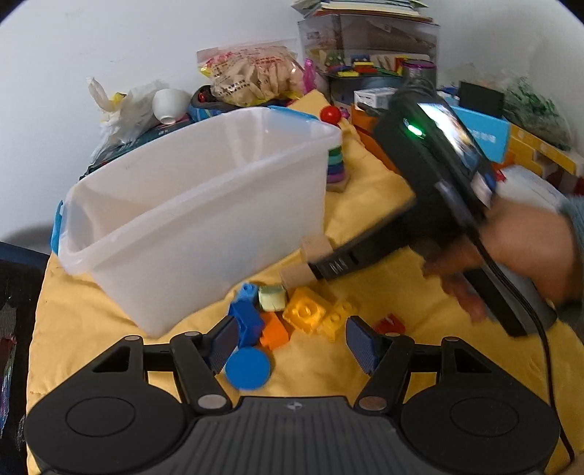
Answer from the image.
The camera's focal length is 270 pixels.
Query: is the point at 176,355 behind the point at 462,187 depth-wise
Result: No.
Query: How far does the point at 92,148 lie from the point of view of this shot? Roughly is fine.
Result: 0.55 m.
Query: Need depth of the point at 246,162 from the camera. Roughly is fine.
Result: 0.35 m.
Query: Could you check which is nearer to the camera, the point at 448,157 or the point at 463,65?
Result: The point at 448,157.
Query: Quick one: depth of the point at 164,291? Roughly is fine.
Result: 0.21 m.
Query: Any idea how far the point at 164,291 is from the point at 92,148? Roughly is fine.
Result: 0.64 m.
